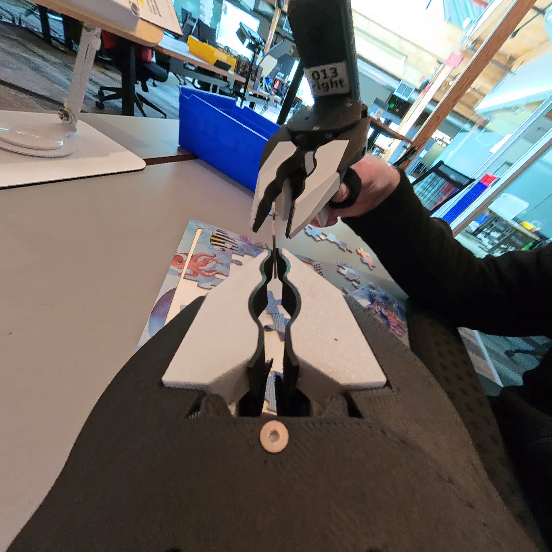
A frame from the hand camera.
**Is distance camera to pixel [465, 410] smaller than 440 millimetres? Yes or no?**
Yes

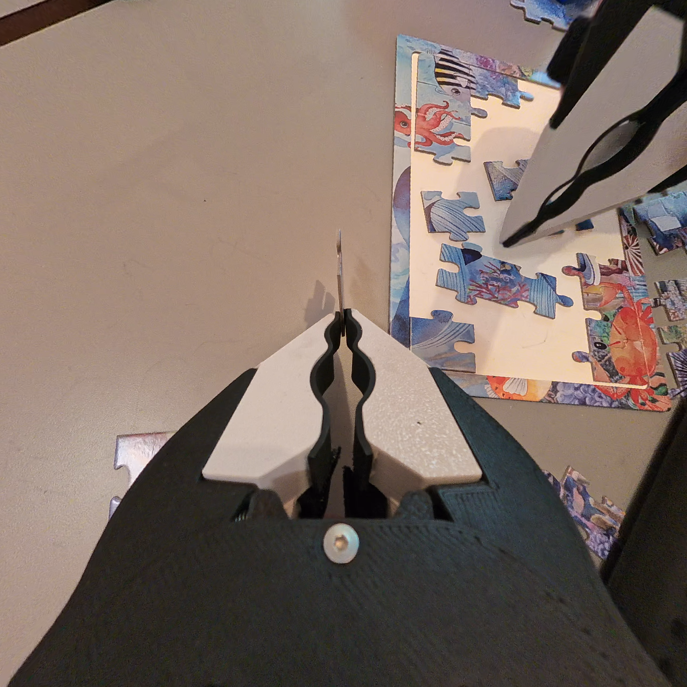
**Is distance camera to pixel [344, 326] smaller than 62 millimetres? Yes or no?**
No

